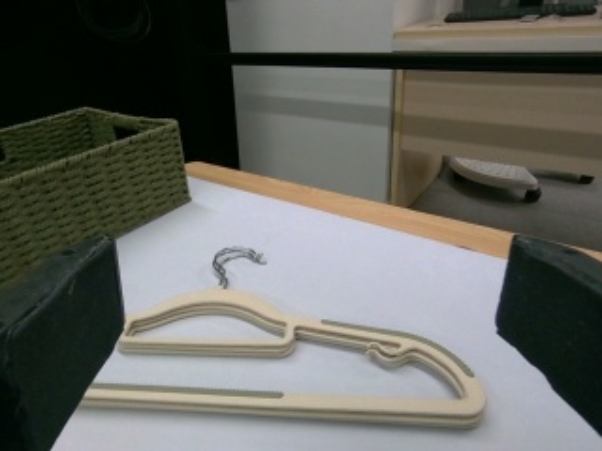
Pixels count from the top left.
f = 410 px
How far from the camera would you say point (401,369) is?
approx. 31.6 centimetres

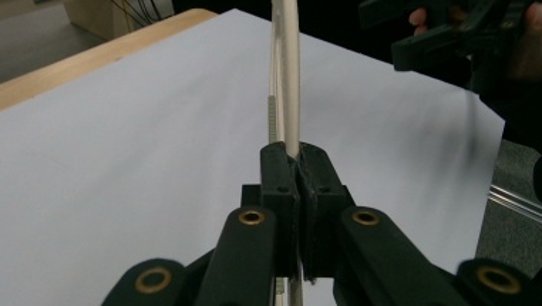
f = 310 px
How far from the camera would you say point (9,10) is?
approx. 111.2 centimetres

